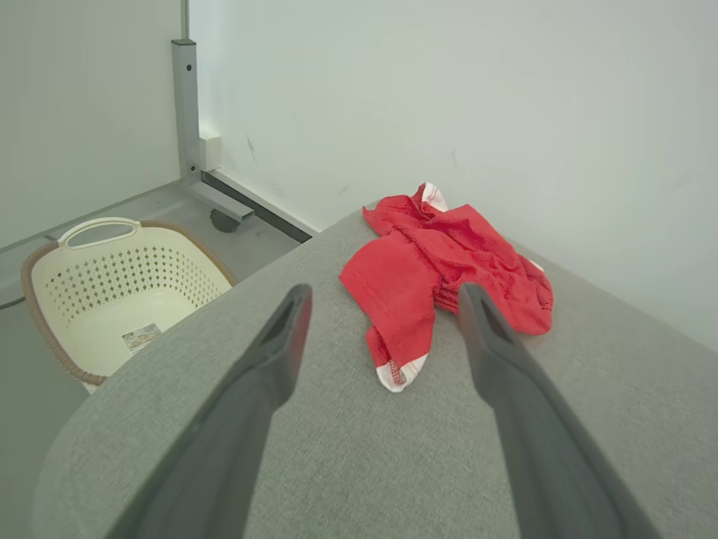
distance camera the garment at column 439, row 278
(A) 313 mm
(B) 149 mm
A
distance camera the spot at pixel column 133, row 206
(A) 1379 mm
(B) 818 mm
B
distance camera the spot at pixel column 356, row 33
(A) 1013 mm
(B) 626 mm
B
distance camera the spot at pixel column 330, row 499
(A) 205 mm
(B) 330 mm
A
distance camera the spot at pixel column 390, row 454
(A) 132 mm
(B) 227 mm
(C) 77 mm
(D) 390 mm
B
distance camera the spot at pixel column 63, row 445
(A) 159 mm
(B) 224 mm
B
